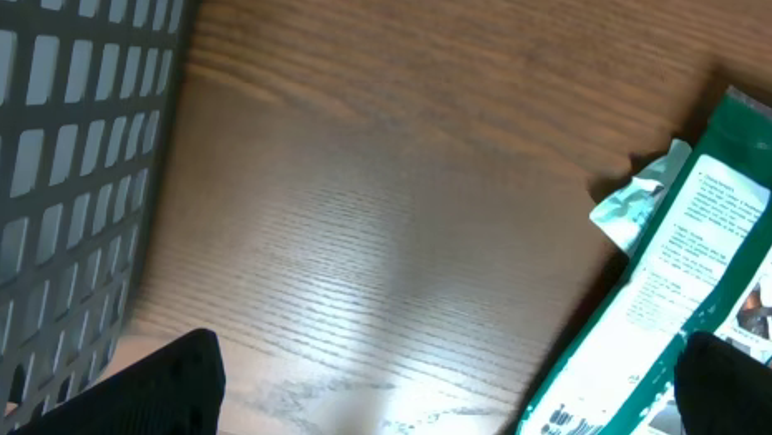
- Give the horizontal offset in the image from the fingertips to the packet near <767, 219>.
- Right by 0.205 m
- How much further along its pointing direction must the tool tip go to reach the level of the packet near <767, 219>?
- ~0.221 m
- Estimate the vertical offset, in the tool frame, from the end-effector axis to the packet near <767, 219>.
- Down by 0.105 m
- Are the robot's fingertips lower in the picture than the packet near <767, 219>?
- Yes
